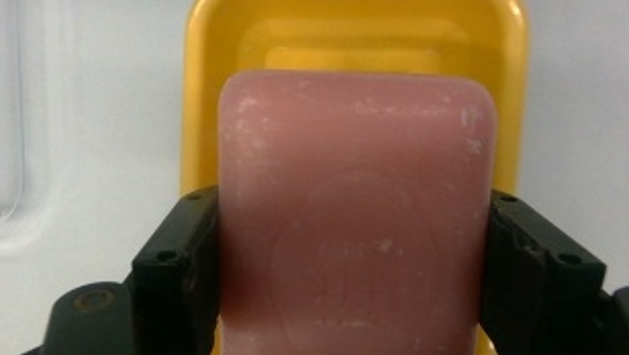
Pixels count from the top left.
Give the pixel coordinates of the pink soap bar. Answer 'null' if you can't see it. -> x=356, y=262
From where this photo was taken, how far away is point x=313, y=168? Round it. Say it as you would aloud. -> seven centimetres
